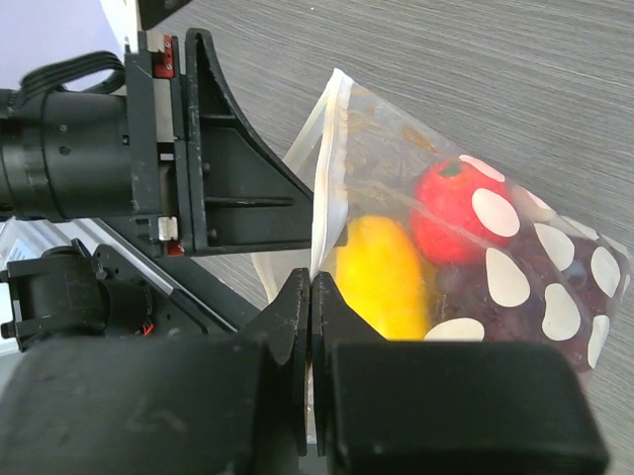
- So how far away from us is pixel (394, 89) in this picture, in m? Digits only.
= 0.390
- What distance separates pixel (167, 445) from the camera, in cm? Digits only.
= 3.1
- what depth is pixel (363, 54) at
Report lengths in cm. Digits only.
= 40.9
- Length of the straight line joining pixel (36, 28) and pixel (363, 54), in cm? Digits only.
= 43.3
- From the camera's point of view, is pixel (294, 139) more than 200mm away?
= Yep
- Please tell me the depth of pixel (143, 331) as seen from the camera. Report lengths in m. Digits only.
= 0.445
